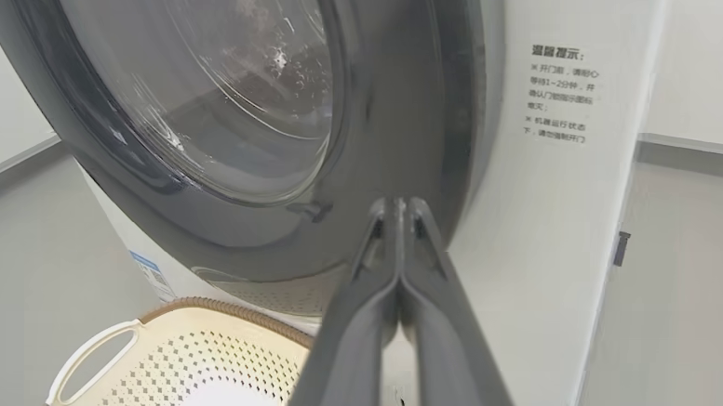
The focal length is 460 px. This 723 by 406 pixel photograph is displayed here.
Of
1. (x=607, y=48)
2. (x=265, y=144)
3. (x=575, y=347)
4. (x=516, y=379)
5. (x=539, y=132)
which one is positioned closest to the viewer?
(x=607, y=48)

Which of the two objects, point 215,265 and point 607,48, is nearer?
point 607,48

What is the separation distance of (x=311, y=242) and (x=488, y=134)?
16.7 centimetres

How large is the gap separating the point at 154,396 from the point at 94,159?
293mm

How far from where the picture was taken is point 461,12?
190mm

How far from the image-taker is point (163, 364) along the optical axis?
1.827ft

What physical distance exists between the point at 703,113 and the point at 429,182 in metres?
0.764

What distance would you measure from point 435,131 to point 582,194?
0.087m

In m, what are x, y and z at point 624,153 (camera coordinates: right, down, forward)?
(0.126, -0.024, 0.214)

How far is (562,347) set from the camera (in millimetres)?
309

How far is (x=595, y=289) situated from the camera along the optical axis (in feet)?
0.879

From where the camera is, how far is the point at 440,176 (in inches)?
9.32

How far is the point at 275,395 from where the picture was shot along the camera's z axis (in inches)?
22.06

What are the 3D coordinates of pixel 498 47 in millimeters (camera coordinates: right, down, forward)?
(63, -73, 210)

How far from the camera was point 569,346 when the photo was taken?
11.98 inches

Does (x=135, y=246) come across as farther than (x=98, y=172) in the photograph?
Yes

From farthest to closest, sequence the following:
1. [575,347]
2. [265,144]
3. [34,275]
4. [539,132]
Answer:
[34,275], [265,144], [575,347], [539,132]

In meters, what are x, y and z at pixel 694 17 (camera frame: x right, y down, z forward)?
(0.520, -0.292, 0.681)

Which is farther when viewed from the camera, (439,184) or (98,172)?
(98,172)

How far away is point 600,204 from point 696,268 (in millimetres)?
588

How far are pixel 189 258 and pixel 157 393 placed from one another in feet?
0.710

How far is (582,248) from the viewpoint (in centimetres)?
25.5

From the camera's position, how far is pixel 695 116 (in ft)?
2.492
